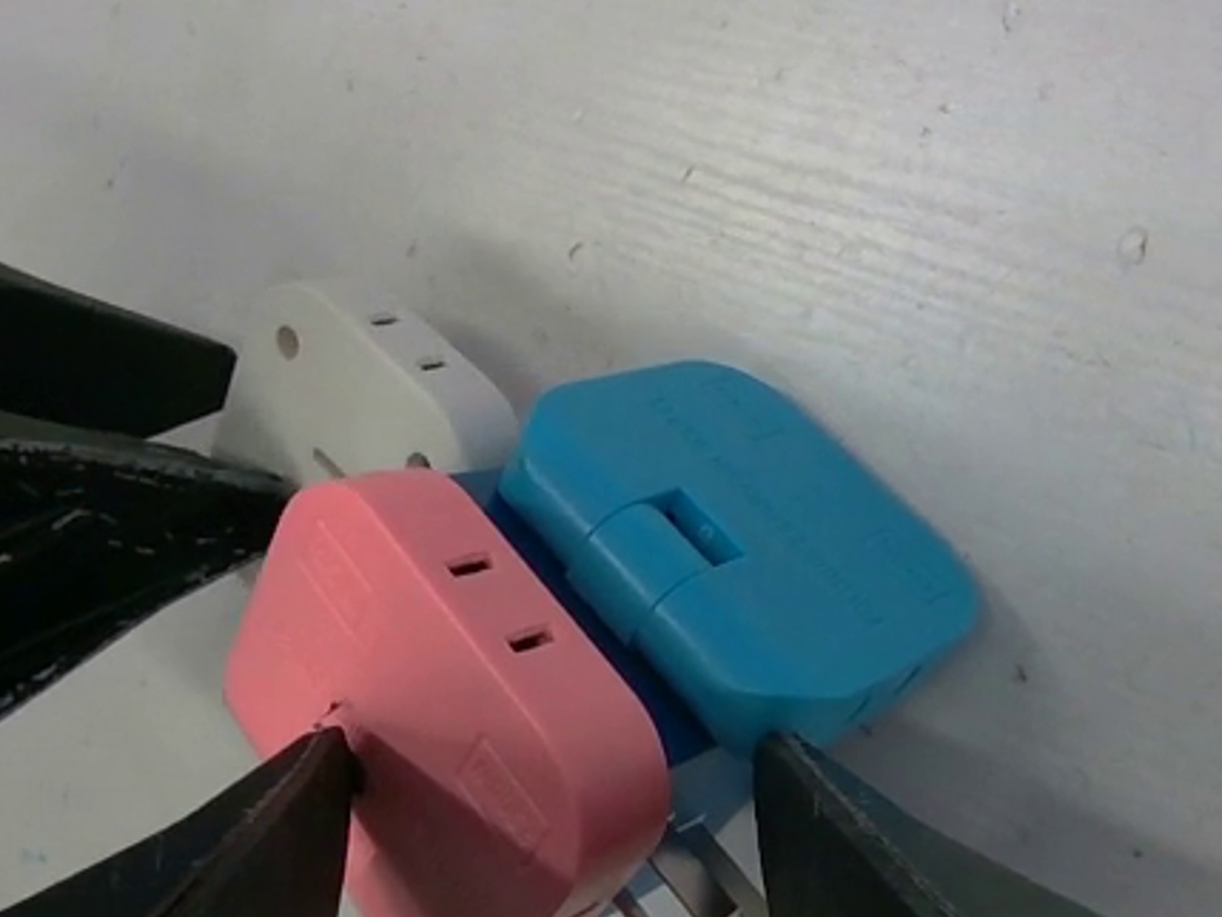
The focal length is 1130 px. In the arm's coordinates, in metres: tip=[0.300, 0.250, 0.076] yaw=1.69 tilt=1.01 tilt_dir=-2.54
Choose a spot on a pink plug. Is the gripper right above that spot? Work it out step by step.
Pink plug: pixel (514, 804)
Spot straight below the gripper: (553, 759)
Gap right in the image ≈ 0.009 m (measured parallel to the ground, though from here the point appears left of the landing spot)
Gap up in the image ≈ -0.002 m
Image right, in the arm's axes = (cos(yaw), sin(yaw)) = (cos(1.69), sin(1.69)) = (-0.119, 0.993)
Image up, in the arm's axes = (-sin(yaw), cos(yaw)) = (-0.993, -0.119)
Move = gap right × image right + gap up × image up = 0.009 × (-0.119, 0.993) + (-0.002) × (-0.993, -0.119) = (0.001, 0.009) m
Target = tip + move = (0.300, 0.250) + (0.001, 0.009) = (0.301, 0.259) m
Length of the move = √(0.001² + 0.009²) = 0.009 m
Lined up (within 0.02 m)? 0.009 < 0.02, so yes
